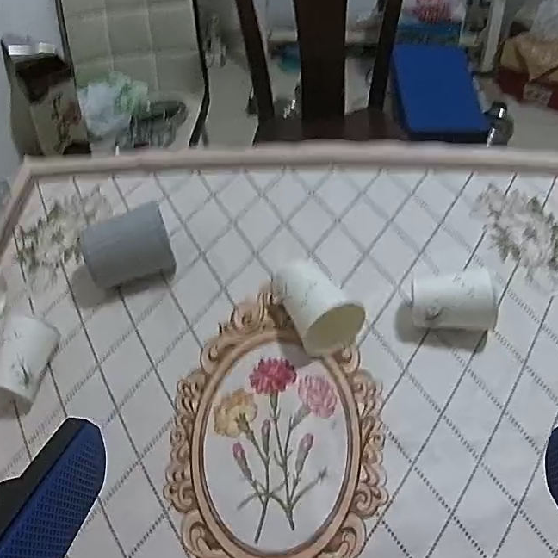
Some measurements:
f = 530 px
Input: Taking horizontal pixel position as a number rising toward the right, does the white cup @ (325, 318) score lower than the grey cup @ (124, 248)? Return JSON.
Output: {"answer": "no"}
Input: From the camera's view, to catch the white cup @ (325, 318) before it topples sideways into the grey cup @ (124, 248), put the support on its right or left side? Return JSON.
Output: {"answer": "left"}
